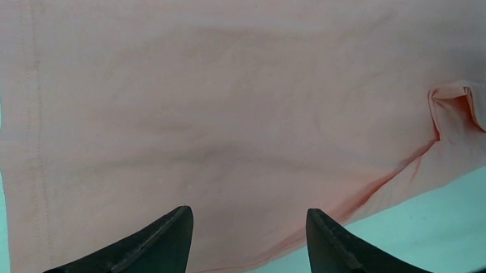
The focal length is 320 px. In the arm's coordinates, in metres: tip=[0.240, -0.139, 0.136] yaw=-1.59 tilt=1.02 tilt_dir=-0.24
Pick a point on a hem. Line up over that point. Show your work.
Hem: pixel (40, 139)
Where the gripper would land: (205, 211)
Error right in the picture: about -0.119 m
Error up in the picture: about 0.051 m
Picture right, in the arm's axes = (cos(yaw), sin(yaw)) = (cos(-1.59), sin(-1.59)) = (-0.019, -1.000)
Picture up, in the arm's axes = (-sin(yaw), cos(yaw)) = (1.000, -0.019)
Move = error right * picture right + error up * picture up = -0.119 * (-0.019, -1.000) + 0.051 * (1.000, -0.019) = (0.053, 0.118) m
Target = tip + move = (0.240, -0.139) + (0.053, 0.118) = (0.293, -0.021) m
Length of the move = sqrt(0.053^2 + 0.118^2) = 0.129 m
Lined up already (within 0.02 m)? 0.129 >= 0.02, so no
